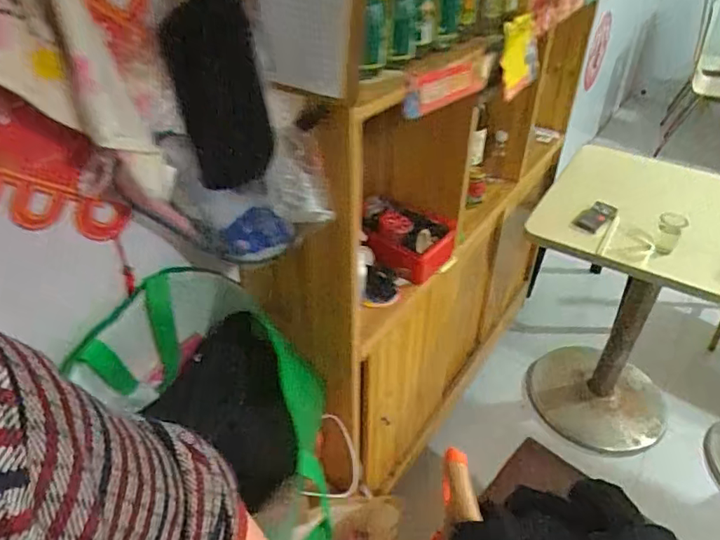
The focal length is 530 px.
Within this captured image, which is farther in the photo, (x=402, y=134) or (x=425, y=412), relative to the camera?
(x=425, y=412)

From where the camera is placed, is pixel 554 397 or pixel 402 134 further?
pixel 554 397

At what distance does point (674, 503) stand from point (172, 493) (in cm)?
166.8

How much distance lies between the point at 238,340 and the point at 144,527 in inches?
24.00

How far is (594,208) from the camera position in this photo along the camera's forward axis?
1.215 m

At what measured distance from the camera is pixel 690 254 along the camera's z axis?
1.122 meters

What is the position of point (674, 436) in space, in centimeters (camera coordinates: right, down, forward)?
(97.2, 51.5, 159.1)

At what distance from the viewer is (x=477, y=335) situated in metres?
1.668

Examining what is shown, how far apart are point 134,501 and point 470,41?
79.0cm

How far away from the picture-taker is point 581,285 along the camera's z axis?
2223mm

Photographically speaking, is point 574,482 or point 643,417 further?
point 643,417

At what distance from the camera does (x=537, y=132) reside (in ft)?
4.712

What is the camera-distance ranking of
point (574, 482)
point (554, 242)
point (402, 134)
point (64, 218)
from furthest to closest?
1. point (554, 242)
2. point (574, 482)
3. point (402, 134)
4. point (64, 218)

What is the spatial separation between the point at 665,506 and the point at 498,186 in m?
1.068

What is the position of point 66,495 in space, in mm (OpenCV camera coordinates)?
(-113, 87, 209)

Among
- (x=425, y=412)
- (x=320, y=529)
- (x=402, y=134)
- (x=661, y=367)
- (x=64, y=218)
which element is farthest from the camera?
(x=661, y=367)

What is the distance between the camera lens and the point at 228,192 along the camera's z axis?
687 mm

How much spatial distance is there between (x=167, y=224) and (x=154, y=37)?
0.232m

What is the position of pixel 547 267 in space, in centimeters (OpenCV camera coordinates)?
(82.1, -1.1, 226.9)

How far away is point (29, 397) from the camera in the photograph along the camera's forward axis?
196 millimetres

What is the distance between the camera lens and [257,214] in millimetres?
702

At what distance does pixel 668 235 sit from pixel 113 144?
1099mm

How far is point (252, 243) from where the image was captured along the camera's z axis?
74.3cm
